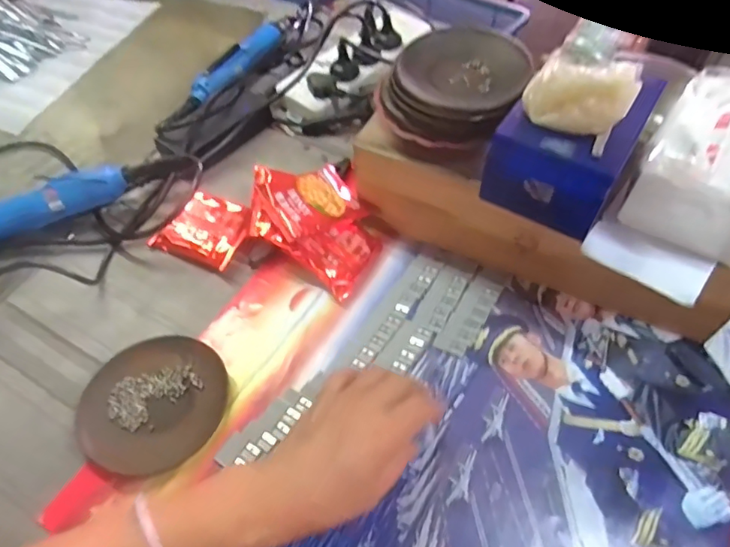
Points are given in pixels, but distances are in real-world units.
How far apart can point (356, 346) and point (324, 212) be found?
0.436 feet

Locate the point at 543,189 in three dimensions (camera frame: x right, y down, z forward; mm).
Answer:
(132, -62, 390)

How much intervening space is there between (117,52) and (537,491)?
775mm

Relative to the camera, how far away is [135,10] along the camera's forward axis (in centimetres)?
84.6

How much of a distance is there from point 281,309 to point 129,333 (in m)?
0.139

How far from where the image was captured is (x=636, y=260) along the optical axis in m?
0.407

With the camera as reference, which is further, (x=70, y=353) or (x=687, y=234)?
(x=70, y=353)

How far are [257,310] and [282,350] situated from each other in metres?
0.053

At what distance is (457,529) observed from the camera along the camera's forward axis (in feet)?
1.244

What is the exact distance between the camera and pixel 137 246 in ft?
1.777

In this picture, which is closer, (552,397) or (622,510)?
(622,510)

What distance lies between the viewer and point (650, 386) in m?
0.441

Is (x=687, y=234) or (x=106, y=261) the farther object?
(x=106, y=261)

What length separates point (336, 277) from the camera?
19.71 inches

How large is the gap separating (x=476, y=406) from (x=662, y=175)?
0.222 metres

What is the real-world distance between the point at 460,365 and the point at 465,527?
0.129 meters

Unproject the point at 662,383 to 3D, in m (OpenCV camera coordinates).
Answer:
(0.250, 0.092, 0.443)

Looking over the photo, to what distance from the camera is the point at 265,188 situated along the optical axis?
20.27 inches

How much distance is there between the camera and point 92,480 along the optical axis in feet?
1.320

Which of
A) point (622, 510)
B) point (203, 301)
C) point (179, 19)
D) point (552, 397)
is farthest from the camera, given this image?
point (179, 19)

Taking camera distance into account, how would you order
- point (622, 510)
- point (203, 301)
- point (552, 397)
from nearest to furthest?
point (622, 510)
point (552, 397)
point (203, 301)

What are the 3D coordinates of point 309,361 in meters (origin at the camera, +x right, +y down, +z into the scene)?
(-0.048, 0.076, 0.459)

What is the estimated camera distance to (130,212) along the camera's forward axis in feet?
1.918
